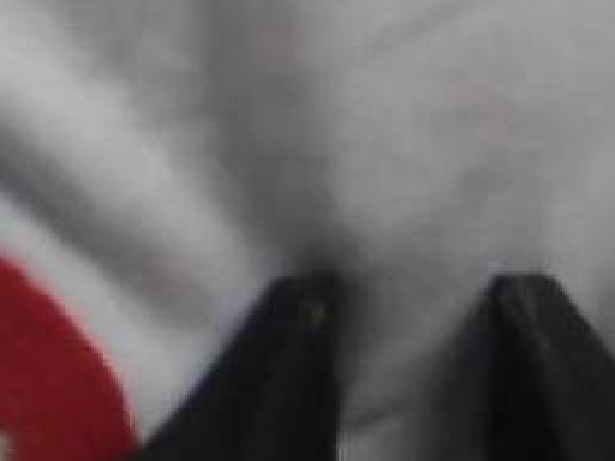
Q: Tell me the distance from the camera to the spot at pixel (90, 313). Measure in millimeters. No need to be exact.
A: Approximately 122 millimetres.
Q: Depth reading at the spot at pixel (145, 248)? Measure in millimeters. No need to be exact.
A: 117 millimetres.
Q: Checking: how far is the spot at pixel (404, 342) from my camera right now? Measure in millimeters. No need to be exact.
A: The depth is 122 millimetres.
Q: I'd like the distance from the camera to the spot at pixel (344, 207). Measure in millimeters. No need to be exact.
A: Depth: 114 millimetres.
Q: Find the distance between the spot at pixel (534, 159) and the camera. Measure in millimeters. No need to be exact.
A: Around 113 millimetres.
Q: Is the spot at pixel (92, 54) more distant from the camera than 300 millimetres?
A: no
